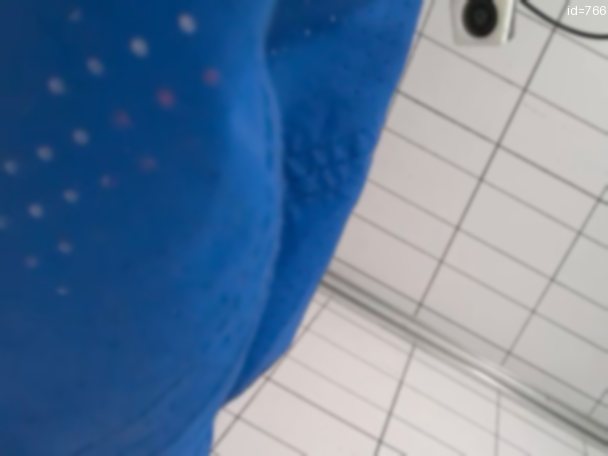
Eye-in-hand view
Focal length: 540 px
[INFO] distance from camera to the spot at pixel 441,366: 85.3 cm
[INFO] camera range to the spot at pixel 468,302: 85.1 cm
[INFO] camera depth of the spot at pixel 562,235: 76.5 cm
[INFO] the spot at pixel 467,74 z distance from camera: 76.5 cm
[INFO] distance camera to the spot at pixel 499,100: 75.5 cm
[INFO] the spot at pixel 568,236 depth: 76.3 cm
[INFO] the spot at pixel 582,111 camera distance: 71.3 cm
